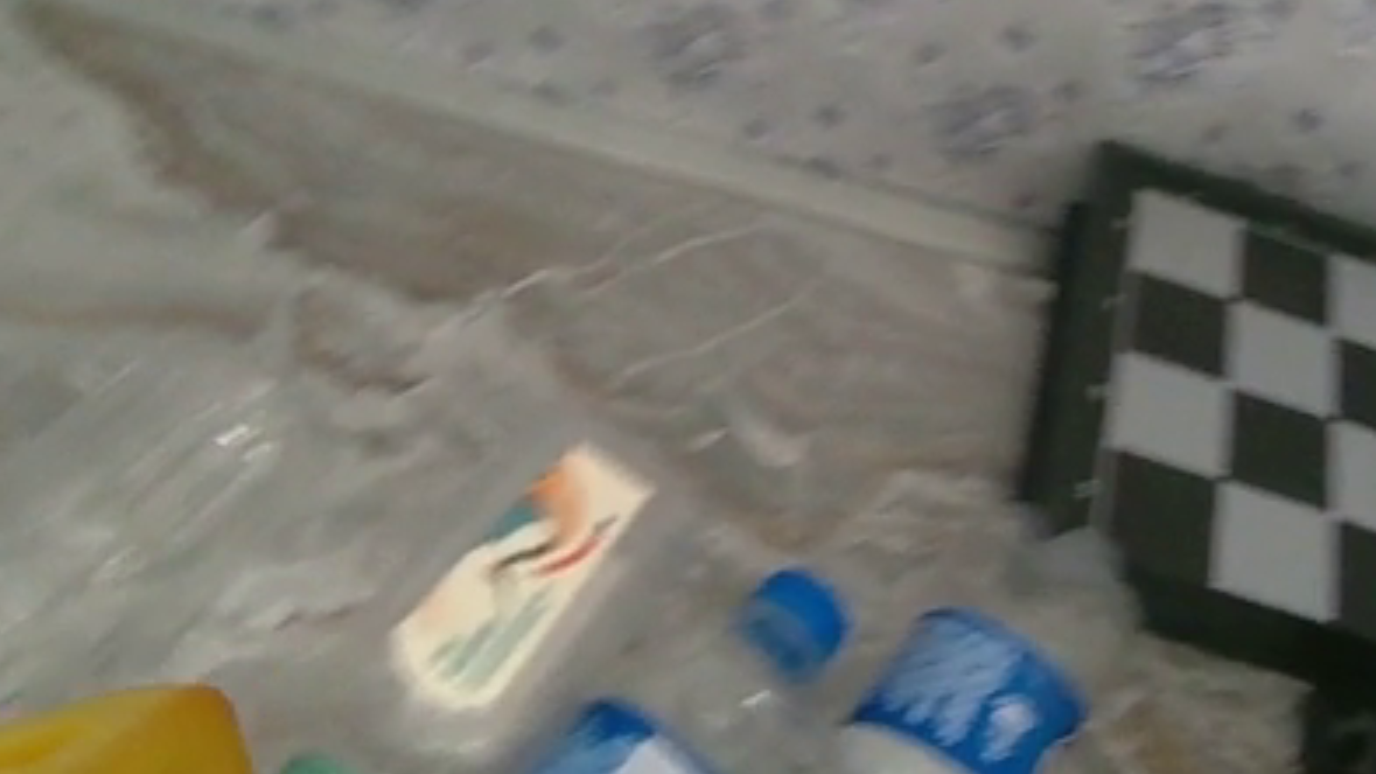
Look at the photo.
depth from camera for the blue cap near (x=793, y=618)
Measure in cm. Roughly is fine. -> 39 cm
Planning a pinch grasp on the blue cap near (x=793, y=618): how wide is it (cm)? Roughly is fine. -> 3 cm
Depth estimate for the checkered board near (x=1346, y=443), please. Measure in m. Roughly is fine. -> 0.48 m
